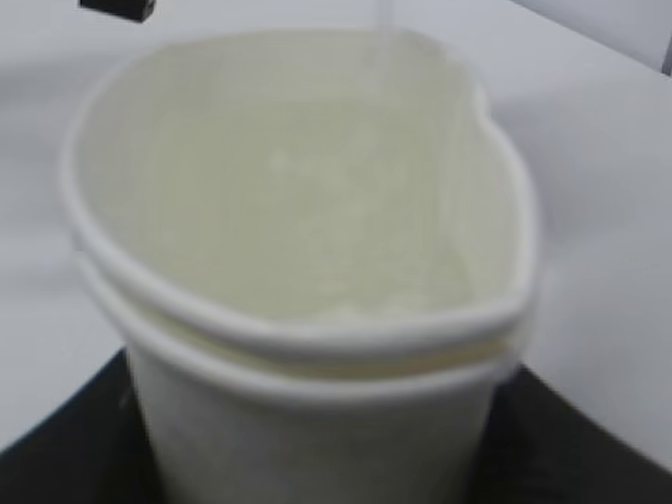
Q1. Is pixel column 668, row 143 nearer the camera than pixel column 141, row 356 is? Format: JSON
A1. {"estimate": false}

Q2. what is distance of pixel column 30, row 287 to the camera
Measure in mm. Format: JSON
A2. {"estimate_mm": 266}

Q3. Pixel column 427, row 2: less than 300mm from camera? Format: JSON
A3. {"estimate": false}

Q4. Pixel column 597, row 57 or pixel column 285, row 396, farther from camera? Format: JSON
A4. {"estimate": "pixel column 597, row 57"}

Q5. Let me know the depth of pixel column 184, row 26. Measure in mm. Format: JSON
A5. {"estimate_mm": 512}

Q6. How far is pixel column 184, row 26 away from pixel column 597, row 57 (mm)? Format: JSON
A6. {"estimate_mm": 295}

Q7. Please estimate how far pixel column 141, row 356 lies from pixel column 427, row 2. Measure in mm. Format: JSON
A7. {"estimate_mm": 514}

